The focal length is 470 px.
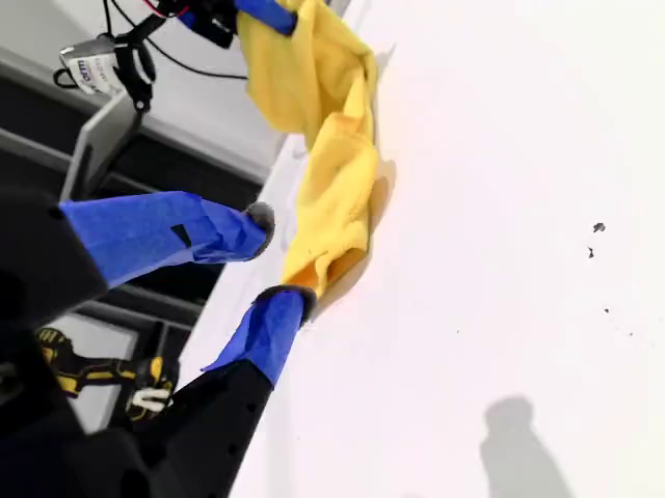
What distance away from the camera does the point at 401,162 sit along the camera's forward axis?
0.321 m

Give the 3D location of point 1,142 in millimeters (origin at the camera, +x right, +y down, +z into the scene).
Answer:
(-1038, -329, 1457)

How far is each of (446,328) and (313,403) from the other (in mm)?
131

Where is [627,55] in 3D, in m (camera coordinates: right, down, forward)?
(0.107, -0.071, 0.172)

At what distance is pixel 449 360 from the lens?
0.202m

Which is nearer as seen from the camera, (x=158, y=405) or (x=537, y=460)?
(x=537, y=460)

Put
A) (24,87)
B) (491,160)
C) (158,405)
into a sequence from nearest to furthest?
(491,160)
(158,405)
(24,87)

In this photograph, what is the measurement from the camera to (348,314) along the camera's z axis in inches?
12.08

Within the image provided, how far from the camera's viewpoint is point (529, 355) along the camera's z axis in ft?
0.543

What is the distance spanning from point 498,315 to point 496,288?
0.012 meters

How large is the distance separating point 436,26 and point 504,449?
0.307 metres

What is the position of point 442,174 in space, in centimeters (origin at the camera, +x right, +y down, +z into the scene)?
(6.0, -4.1, 26.4)

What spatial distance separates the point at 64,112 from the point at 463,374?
1.752m

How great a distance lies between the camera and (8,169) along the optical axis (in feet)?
4.831

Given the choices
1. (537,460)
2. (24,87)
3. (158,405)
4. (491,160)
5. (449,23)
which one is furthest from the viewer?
(24,87)

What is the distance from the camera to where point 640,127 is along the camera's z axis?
0.157 m

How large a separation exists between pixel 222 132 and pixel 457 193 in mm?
1295

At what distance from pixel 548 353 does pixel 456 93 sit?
0.179m

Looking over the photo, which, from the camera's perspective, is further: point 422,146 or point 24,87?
point 24,87

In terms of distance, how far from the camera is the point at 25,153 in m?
1.497

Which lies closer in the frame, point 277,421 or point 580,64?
point 580,64

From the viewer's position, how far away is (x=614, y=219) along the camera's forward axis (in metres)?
0.154

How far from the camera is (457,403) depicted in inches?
7.39
